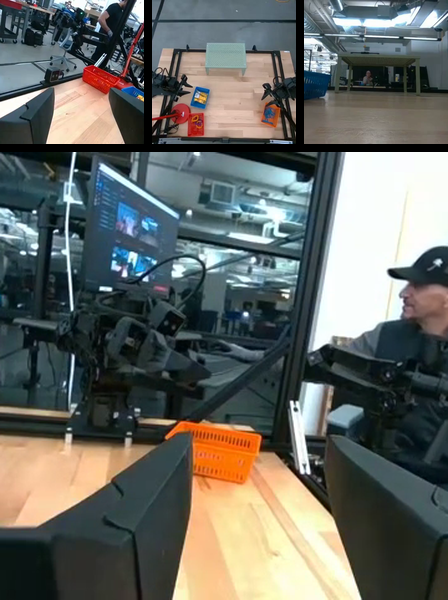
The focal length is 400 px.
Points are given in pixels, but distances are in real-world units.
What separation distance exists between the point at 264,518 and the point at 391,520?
1.579ft

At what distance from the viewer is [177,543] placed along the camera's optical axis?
8.6 centimetres

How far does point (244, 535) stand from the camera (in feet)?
1.580

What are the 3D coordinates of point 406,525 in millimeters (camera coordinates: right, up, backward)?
(31, -26, -68)

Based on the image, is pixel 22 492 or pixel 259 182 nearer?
pixel 22 492

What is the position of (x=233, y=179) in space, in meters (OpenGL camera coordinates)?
(0.075, 1.603, -3.305)

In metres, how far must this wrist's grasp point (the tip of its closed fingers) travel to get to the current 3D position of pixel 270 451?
0.694

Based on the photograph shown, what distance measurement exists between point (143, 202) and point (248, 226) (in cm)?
240.6

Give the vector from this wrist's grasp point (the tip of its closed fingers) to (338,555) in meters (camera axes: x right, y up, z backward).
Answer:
(0.122, -0.185, -0.348)

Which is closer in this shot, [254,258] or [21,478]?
[21,478]

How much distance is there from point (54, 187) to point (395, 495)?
3283 mm

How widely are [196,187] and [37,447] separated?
3.051 metres

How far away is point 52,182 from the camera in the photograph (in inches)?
110.44

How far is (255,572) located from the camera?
1.368 feet

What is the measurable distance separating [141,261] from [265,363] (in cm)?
51.2

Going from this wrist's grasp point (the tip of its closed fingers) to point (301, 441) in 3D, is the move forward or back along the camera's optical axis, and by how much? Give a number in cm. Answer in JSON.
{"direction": "forward", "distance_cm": 62.1}

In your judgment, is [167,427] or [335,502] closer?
[335,502]

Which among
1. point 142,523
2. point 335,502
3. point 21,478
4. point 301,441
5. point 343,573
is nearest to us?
point 142,523

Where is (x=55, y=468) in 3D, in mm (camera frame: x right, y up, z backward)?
(-258, -142, -608)

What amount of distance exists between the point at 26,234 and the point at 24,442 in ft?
8.434

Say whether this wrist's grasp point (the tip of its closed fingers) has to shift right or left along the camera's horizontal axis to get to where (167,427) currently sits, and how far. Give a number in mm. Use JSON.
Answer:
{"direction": "left", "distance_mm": 121}

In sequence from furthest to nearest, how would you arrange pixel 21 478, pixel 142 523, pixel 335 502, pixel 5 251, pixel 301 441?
pixel 5 251, pixel 301 441, pixel 21 478, pixel 335 502, pixel 142 523

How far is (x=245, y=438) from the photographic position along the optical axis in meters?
0.674

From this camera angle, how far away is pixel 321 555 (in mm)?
455

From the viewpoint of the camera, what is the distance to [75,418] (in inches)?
30.50

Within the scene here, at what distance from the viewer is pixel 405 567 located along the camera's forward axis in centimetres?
6.9

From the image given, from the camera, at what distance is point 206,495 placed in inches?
22.44
